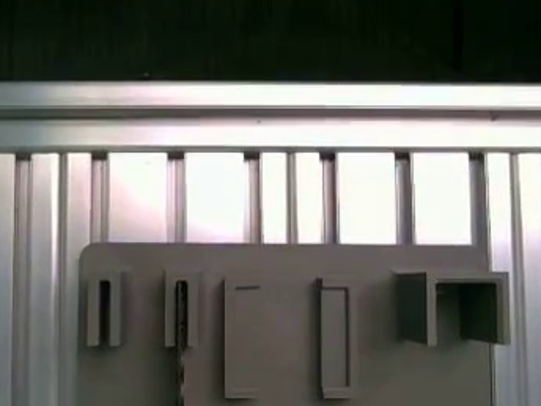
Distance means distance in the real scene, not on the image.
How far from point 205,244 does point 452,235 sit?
13.0 cm

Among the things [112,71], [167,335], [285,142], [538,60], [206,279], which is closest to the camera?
[167,335]

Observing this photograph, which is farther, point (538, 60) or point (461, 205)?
point (538, 60)

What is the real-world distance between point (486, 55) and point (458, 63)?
0.193 ft

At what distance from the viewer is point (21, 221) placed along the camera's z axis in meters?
0.310

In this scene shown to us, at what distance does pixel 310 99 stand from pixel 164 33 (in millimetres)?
889

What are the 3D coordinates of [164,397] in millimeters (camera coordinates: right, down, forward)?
(-53, 97, 300)

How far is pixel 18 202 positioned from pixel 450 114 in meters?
0.233

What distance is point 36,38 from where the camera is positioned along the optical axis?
1128 mm

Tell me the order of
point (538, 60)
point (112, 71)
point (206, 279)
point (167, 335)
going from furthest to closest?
1. point (538, 60)
2. point (112, 71)
3. point (206, 279)
4. point (167, 335)

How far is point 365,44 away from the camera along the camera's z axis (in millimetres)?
1202

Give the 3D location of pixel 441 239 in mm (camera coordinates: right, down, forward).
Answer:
(88, 20, 336)

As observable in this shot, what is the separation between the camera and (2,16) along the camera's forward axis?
1.126m

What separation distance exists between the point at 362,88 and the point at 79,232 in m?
0.166

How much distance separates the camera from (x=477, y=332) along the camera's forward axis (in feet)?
1.012

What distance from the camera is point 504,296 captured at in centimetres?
28.9

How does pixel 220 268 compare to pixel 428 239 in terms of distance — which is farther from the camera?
pixel 428 239

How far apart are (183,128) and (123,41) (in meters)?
0.889

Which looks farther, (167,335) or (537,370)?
(537,370)

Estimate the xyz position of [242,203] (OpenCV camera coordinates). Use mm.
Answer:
(-15, 1, 325)

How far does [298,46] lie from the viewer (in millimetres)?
1184

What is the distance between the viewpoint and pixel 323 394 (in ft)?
1.016

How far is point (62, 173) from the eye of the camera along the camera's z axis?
1.035ft
